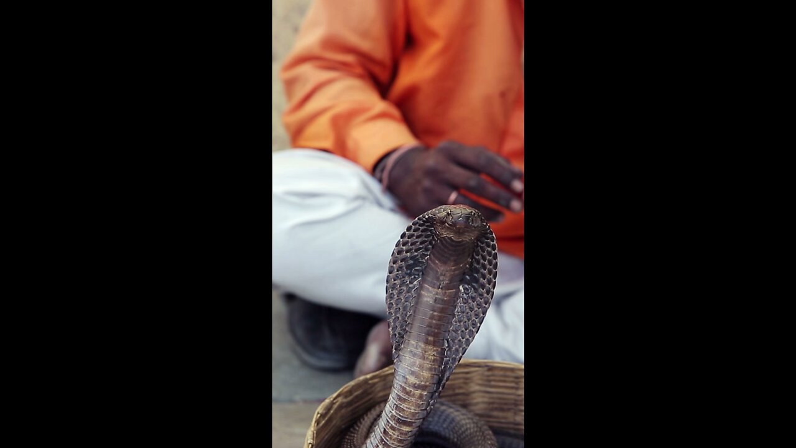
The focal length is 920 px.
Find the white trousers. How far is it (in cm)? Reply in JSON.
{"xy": [360, 247], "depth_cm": 121.8}
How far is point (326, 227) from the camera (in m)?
1.21
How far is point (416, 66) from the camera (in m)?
1.26
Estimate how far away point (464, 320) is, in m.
0.85
